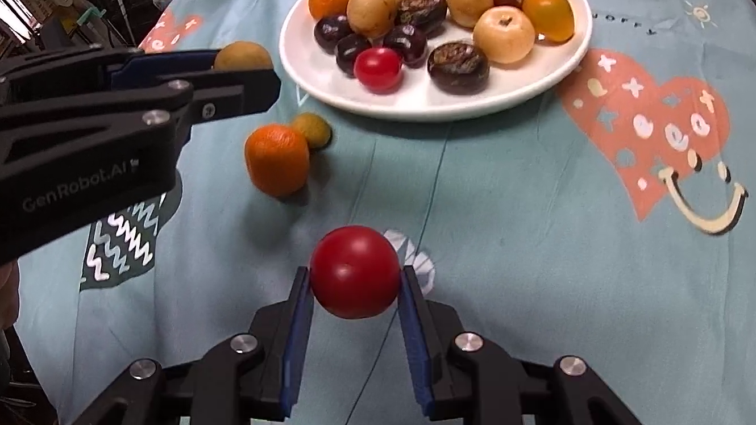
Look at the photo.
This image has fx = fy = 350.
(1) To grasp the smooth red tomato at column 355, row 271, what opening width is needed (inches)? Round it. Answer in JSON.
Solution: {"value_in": 1}
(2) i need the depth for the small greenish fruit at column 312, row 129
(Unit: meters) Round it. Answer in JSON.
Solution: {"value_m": 0.23}
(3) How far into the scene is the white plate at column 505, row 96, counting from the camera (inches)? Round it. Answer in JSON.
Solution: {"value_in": 7}
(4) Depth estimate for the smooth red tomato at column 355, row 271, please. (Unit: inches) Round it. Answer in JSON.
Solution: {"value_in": 4}
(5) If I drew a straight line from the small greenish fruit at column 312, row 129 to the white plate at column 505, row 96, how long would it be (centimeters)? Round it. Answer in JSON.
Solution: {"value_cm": 12}
